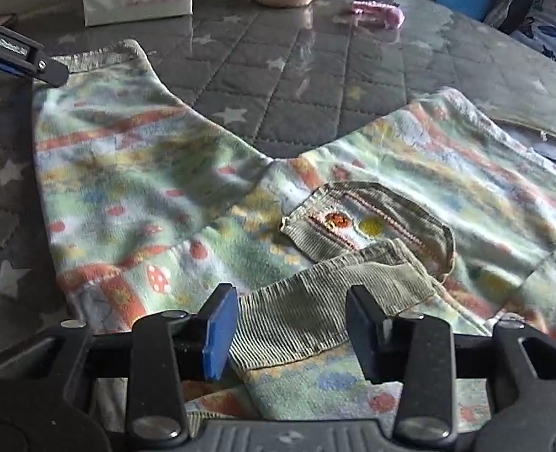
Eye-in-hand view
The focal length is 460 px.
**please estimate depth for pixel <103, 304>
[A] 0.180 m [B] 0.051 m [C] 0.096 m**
[A] 0.180 m

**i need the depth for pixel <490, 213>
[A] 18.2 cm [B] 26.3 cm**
[B] 26.3 cm

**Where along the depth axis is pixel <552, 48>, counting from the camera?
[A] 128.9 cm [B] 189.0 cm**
[A] 128.9 cm

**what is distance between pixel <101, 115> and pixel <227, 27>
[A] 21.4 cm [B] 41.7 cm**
[A] 21.4 cm

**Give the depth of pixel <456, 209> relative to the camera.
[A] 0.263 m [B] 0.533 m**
[A] 0.263 m

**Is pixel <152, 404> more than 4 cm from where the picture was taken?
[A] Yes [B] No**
[A] Yes

